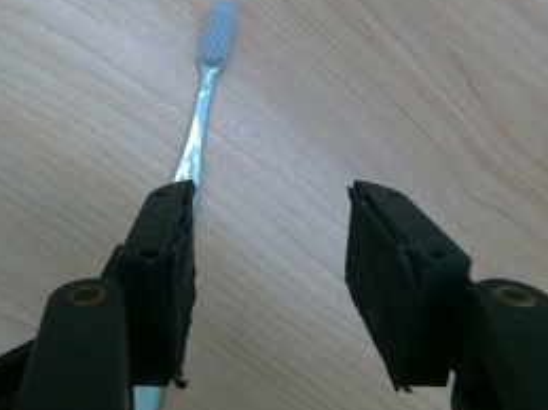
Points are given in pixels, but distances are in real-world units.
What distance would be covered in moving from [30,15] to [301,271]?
16.0 cm

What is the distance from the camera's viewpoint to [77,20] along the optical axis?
0.185 metres

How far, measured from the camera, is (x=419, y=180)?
22.0cm

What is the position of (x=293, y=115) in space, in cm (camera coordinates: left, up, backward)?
(-0.8, 4.0, -20.7)

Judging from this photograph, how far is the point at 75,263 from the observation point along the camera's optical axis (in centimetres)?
18.8

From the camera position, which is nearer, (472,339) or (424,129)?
(472,339)

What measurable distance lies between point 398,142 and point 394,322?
149 mm

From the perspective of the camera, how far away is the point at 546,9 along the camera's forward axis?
23.2 centimetres

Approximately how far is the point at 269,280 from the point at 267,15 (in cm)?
11.8

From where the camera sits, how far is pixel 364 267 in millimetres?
94

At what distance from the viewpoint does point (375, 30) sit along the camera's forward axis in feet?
0.701

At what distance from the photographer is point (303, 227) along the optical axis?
8.23 inches

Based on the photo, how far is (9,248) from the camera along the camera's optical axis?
0.182 metres

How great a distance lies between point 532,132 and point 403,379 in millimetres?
194

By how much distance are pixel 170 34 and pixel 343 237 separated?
11.9 centimetres

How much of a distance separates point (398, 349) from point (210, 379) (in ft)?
0.463

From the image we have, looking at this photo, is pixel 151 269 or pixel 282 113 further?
pixel 282 113

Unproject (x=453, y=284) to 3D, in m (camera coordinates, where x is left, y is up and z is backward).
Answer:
(-0.027, -0.012, -0.074)

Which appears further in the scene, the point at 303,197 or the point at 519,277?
the point at 519,277

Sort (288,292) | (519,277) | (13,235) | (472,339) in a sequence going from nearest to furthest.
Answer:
(472,339) → (13,235) → (288,292) → (519,277)

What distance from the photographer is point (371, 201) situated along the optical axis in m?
0.095

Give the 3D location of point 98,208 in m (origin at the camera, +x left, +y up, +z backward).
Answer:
(0.075, -0.001, -0.189)

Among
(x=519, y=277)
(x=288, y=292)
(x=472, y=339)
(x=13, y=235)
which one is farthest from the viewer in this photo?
(x=519, y=277)
